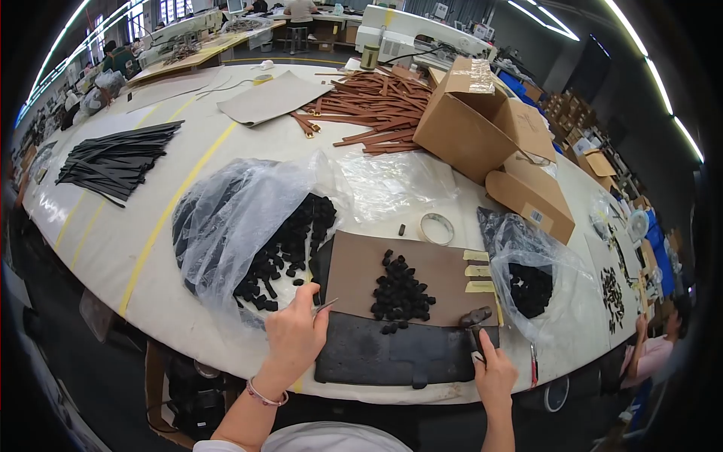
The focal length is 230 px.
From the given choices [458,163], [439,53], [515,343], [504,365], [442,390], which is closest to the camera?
[504,365]

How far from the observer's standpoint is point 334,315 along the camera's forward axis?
0.35 m

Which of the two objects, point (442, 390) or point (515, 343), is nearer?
point (442, 390)

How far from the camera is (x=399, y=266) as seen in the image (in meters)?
0.41

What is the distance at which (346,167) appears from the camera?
1.843 ft

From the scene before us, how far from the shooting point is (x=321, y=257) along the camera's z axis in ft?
1.32

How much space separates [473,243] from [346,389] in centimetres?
41.9

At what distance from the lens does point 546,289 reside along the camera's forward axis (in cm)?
46.8

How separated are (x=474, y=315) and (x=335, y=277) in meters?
0.26

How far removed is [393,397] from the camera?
30.2 centimetres

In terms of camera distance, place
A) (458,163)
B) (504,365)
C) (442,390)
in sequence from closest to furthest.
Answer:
(504,365)
(442,390)
(458,163)

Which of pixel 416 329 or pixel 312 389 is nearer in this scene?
pixel 312 389

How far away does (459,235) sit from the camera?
499mm

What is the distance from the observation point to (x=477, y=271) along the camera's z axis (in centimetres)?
43.6

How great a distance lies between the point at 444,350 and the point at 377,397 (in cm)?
13.9

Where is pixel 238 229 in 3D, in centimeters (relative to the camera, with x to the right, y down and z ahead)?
(-16.3, 0.4, 29.4)

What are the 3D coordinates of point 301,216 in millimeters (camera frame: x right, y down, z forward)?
(-104, -19, 437)

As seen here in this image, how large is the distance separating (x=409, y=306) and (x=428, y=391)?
164mm

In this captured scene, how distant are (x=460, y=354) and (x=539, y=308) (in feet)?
0.96

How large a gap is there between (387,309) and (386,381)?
0.12m

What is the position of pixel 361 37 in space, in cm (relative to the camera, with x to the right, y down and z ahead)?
(3.4, -116.9, 108.1)

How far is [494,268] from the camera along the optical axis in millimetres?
399

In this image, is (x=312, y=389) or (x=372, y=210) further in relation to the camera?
(x=372, y=210)
